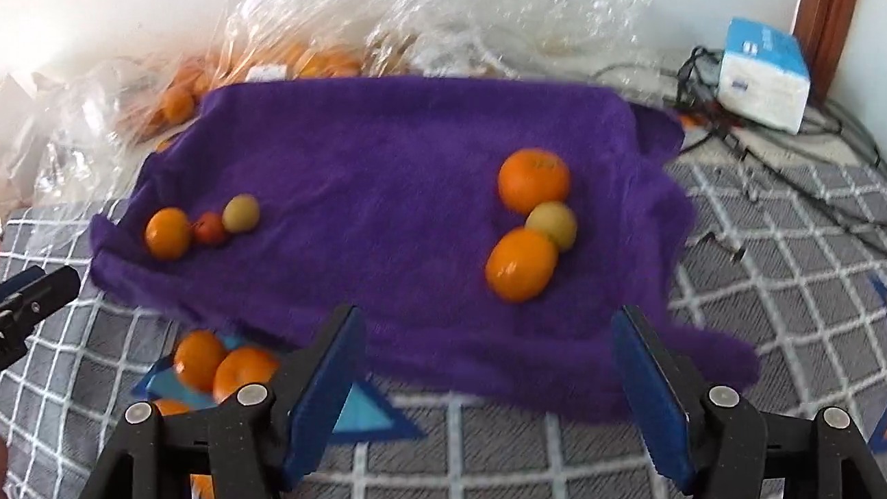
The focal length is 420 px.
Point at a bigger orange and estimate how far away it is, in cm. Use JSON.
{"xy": [534, 175], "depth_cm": 23.3}
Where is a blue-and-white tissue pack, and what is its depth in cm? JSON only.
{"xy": [762, 70], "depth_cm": 30.0}
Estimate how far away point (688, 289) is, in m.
0.208
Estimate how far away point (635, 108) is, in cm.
29.5
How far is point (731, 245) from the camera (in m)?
0.222
